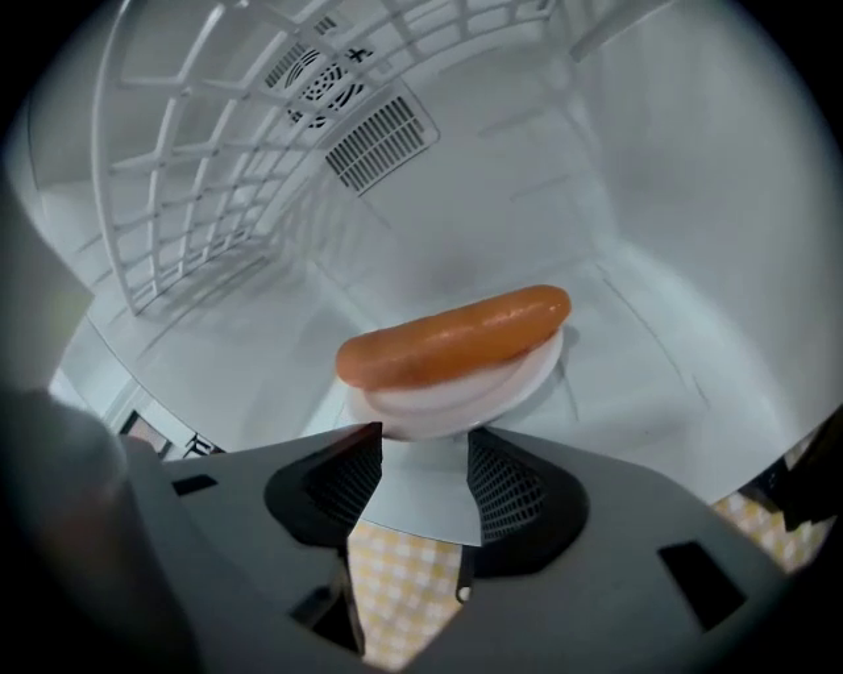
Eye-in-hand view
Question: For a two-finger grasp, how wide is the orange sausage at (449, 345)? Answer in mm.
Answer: I'd estimate 39 mm.

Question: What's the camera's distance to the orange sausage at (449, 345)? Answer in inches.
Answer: About 4.5 in.

